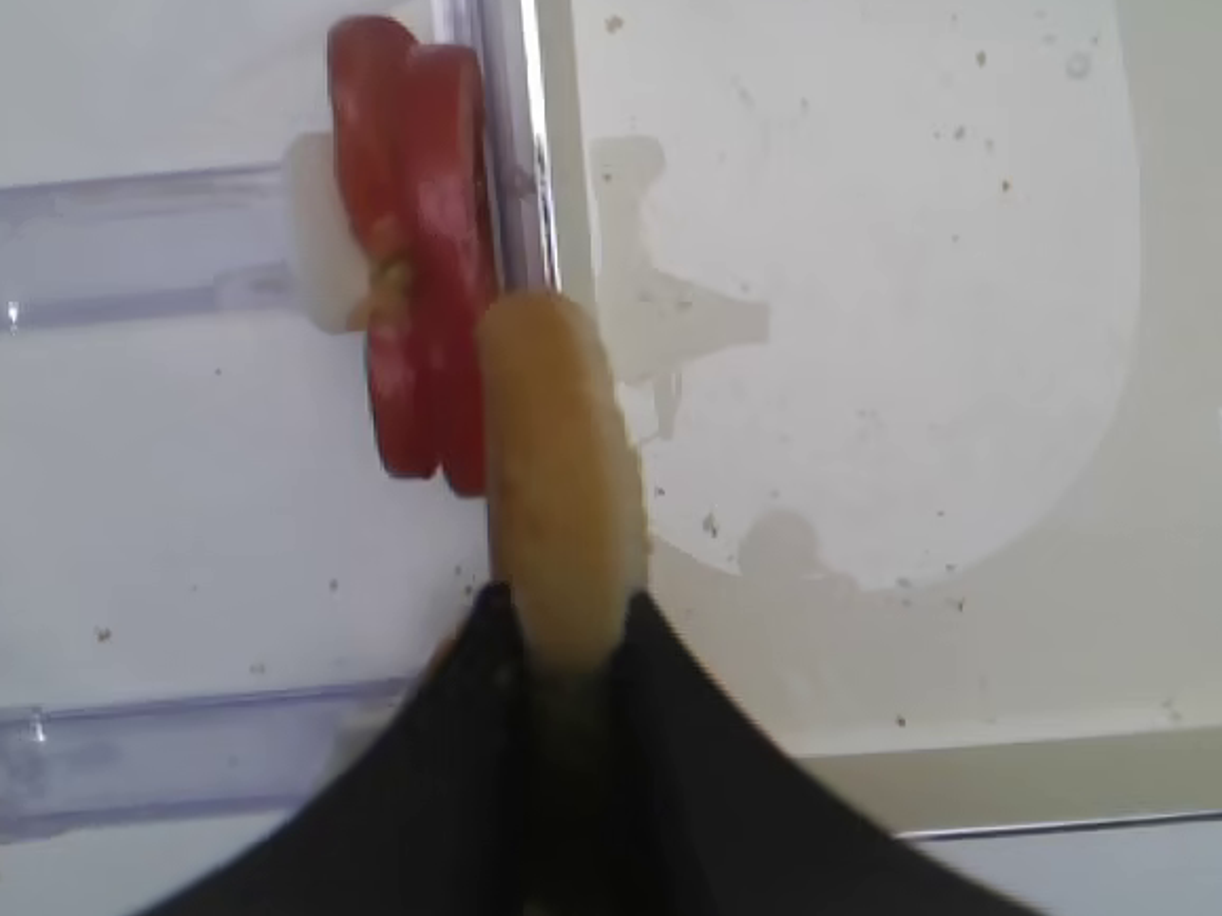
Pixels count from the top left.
Prompt: How wide does the hand have to open to take the tomato slices at pixel [410, 366]?
Response: Looks like 25 millimetres.

Prompt: What's the distance between the tomato slices at pixel [410, 366] and the tray at pixel [893, 659]?
Response: Estimated: 157 millimetres.

Prompt: how long is the tomato slices at pixel [410, 366]
Response: 88 millimetres, roughly.

Prompt: what depth is the tray at pixel [893, 659] at
Response: Estimated at 275 millimetres.

Prompt: depth of the tomato slices at pixel [410, 366]
Response: 202 millimetres from the camera.

